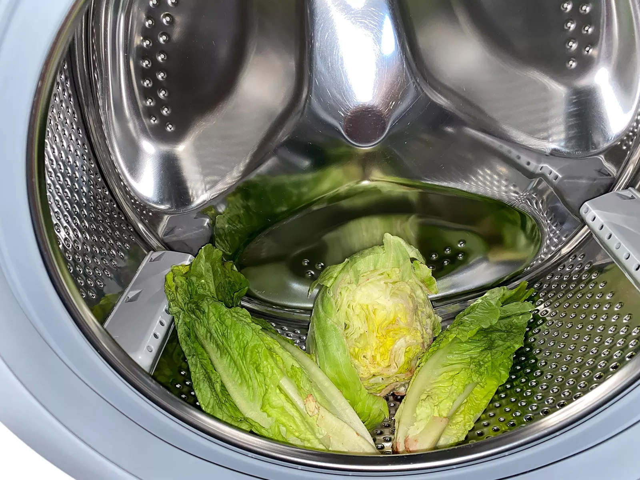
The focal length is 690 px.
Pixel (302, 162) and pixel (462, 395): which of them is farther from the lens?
pixel (302, 162)
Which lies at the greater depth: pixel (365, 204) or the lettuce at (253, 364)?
pixel (365, 204)
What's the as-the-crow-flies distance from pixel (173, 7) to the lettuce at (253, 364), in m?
0.316
